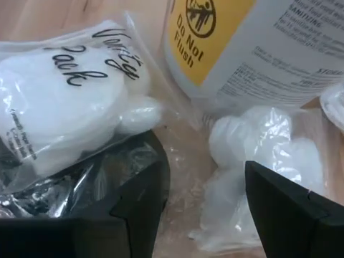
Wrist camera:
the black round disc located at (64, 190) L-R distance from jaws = 6.3 cm to the left
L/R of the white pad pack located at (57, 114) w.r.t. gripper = Left
